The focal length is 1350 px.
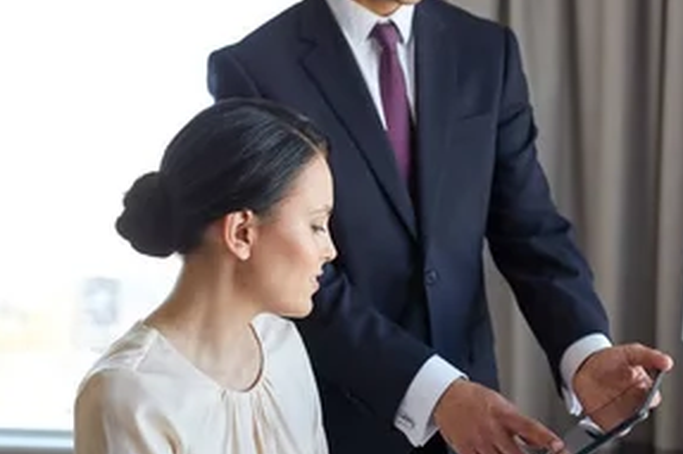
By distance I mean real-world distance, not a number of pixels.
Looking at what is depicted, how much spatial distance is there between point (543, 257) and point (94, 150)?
78.5 inches

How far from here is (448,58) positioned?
2060mm

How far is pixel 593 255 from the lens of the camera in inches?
118

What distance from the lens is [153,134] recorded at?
146 inches

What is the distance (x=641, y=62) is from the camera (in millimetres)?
3026

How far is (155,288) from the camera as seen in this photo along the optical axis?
12.0ft

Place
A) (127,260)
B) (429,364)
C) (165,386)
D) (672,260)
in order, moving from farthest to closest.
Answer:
(127,260) > (672,260) > (429,364) > (165,386)

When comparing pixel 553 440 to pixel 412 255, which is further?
pixel 412 255

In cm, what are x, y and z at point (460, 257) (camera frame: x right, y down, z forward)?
(17, 5, 197)

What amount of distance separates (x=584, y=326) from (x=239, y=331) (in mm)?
655

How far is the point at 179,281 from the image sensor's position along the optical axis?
4.92 ft

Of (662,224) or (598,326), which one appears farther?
(662,224)

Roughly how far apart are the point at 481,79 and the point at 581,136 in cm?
102

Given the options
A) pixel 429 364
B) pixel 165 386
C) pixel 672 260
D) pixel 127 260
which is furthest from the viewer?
pixel 127 260

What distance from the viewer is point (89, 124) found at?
3764 mm

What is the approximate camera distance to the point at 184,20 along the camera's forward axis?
370 centimetres

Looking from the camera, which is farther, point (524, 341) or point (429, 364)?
point (524, 341)

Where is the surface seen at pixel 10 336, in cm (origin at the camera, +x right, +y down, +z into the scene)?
(-93, 31, 381)

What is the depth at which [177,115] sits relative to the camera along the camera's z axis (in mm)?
3694

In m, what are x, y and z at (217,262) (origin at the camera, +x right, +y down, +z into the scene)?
(-0.13, 0.04, 1.48)

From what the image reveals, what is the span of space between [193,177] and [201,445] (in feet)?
0.94

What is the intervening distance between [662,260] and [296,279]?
1612 millimetres

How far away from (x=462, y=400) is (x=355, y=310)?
0.23 m
